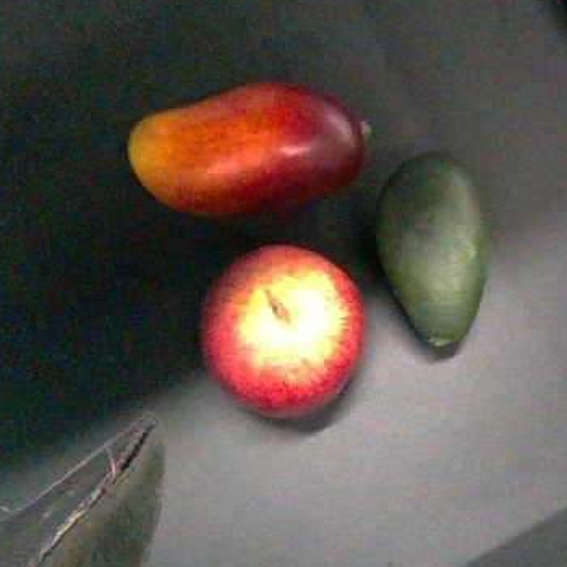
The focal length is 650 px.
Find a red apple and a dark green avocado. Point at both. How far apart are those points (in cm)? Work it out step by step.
Red apple: at (281, 329), depth ~ 27.3 cm
Dark green avocado: at (434, 243), depth ~ 32.5 cm
Difference across the image ~ 8.1 cm
Depth difference = 32.5 - 27.3 = 5.2 cm
Total distance = sqrt(difference across the image**2 + depth difference**2) = sqrt(8.1**2 + 5.2**2) = 9.6 cm
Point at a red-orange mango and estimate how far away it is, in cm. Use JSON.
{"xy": [247, 144], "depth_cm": 32.0}
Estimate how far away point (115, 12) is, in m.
0.392
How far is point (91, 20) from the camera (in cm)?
38.9
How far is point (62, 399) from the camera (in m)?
0.322
